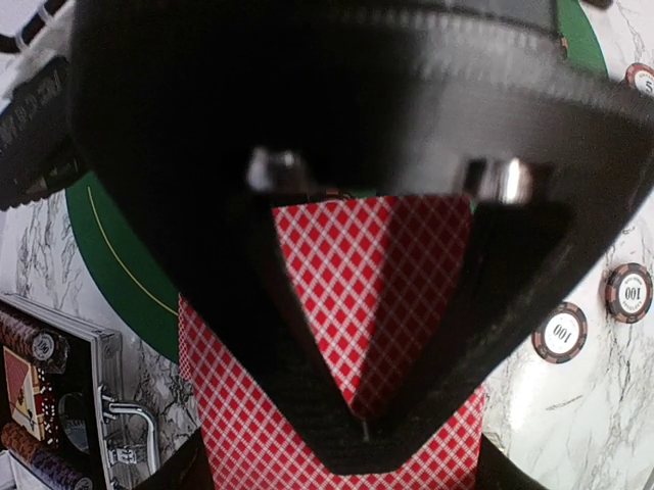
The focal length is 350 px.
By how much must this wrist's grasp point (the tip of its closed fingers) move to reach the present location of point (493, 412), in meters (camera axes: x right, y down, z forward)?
(0.101, 0.049, 0.095)

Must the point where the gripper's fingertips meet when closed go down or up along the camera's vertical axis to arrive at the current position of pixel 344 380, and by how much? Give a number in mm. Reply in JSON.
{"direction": "up", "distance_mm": 28}

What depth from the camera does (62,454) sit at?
0.762 feet

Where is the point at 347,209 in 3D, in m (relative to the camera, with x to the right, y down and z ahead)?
(0.003, -0.008, 0.064)

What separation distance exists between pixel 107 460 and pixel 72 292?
0.15 metres

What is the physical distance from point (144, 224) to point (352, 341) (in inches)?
1.80

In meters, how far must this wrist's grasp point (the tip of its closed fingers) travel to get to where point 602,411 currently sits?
0.21

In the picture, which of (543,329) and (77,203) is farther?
(77,203)

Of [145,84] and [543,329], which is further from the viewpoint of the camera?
[543,329]

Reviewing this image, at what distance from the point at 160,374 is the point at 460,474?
238 millimetres

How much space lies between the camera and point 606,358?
0.17 metres

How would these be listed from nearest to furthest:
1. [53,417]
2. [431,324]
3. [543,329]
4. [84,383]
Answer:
[431,324] → [543,329] → [84,383] → [53,417]

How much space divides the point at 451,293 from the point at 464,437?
0.104ft

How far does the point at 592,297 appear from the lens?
0.18 meters

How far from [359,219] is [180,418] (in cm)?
24.4

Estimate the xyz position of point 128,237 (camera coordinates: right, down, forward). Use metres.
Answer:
(-0.162, -0.012, 0.240)

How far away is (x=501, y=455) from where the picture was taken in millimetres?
63

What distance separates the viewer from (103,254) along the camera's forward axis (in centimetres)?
24.4

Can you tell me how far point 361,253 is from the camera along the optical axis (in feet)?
0.21

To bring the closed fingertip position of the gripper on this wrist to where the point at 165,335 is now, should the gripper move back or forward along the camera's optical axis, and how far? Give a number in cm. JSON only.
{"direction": "forward", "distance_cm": 13.6}

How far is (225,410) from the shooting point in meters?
0.07

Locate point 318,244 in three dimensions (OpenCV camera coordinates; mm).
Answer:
(-3, -1, 65)

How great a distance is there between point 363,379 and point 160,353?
219 mm

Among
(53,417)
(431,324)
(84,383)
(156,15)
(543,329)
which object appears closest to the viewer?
(156,15)

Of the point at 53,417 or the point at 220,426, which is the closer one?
the point at 220,426

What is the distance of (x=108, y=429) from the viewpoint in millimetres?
214

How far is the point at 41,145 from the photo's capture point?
0.06 m
